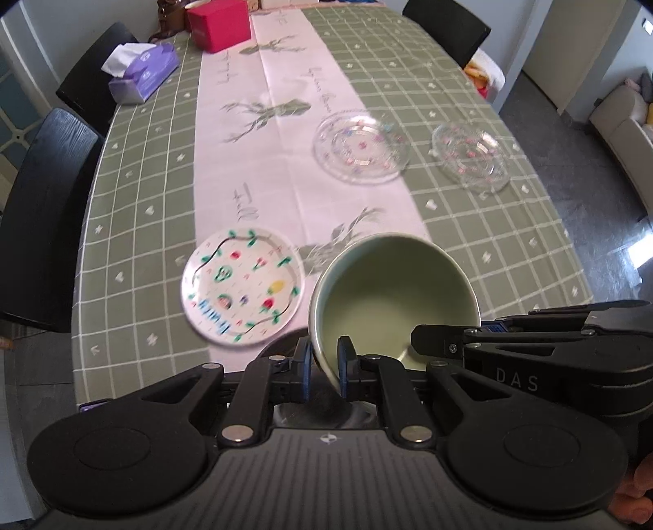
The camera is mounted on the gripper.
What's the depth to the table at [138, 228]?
0.382m

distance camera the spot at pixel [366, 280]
0.180m

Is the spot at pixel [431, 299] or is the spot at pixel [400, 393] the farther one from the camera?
the spot at pixel [431, 299]

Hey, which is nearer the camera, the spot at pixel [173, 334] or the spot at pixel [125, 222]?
the spot at pixel [173, 334]

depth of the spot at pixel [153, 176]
0.418m

